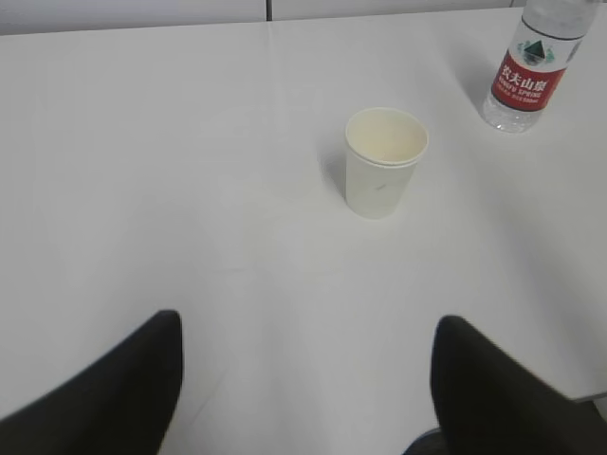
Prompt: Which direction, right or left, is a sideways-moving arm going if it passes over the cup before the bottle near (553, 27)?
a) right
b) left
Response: a)

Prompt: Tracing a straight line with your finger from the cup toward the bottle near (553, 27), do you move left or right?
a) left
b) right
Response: b)

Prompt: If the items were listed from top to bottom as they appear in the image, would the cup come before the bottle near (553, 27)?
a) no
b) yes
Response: a)

